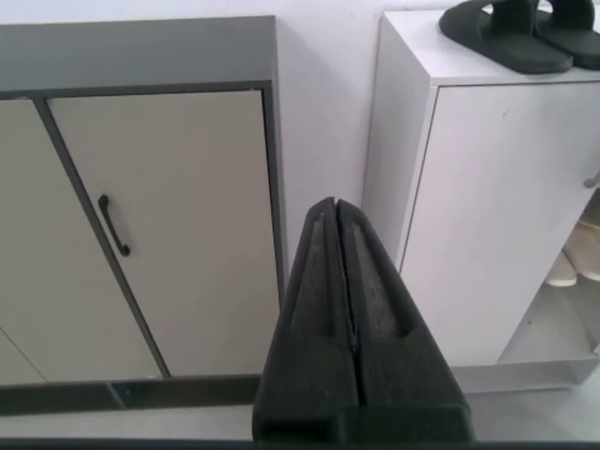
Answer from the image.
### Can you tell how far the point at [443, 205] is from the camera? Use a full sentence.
The camera's distance to the point at [443, 205] comes out to 567 mm.

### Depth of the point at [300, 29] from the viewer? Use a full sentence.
The range from the camera to the point at [300, 29] is 677 mm.

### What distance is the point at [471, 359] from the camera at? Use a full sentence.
The camera is separated from the point at [471, 359] by 858 mm.

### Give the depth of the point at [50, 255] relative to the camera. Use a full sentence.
Looking through the camera, the point at [50, 255] is about 608 mm away.

